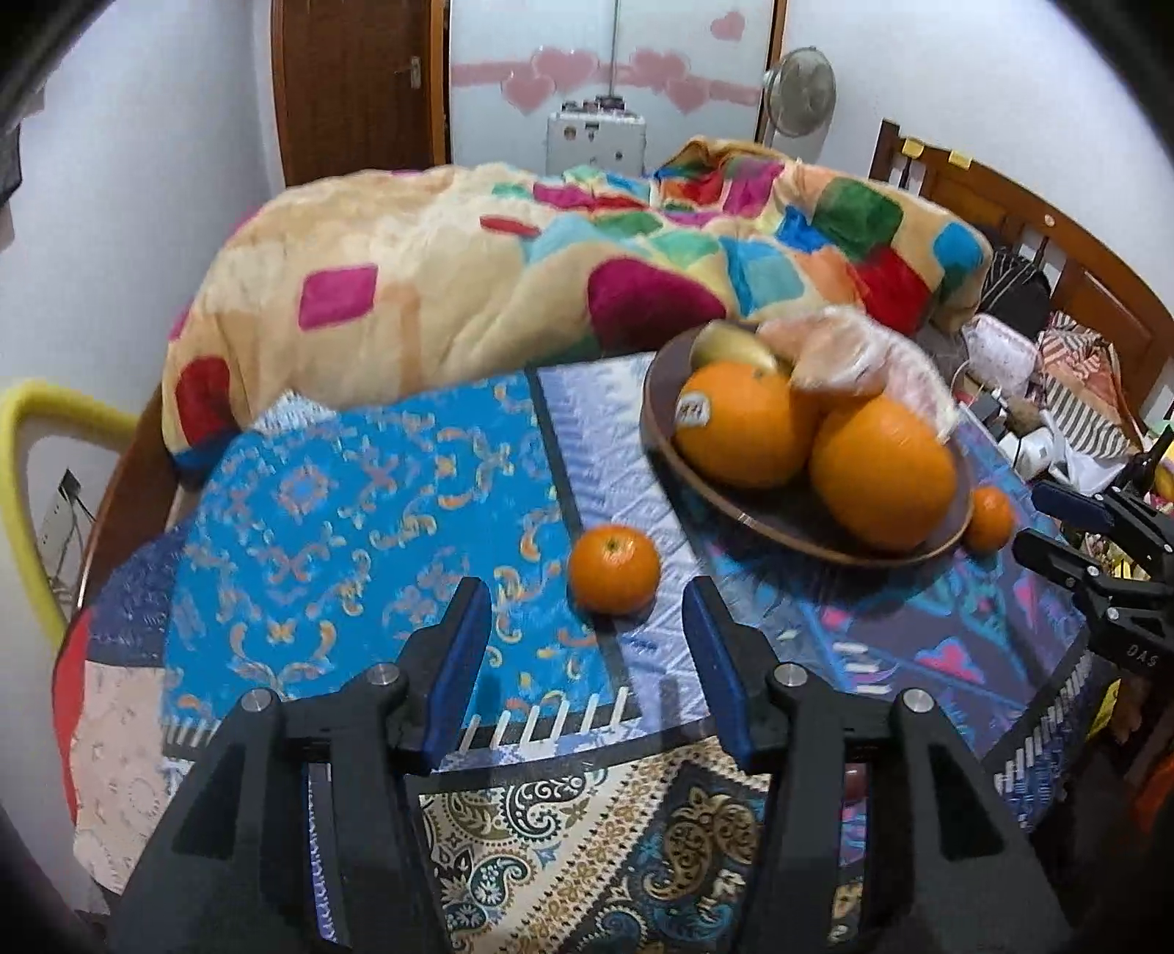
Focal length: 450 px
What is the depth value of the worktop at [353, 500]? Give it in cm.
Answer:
Depth: 19.4 centimetres.
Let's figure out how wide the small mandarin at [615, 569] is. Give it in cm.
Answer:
roughly 3.3 centimetres
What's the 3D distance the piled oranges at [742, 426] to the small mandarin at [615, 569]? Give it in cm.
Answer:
roughly 7.2 centimetres
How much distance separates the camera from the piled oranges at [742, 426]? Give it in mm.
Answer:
Estimated at 165 millimetres.
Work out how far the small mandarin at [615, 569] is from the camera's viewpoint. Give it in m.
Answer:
Estimated at 0.150 metres.
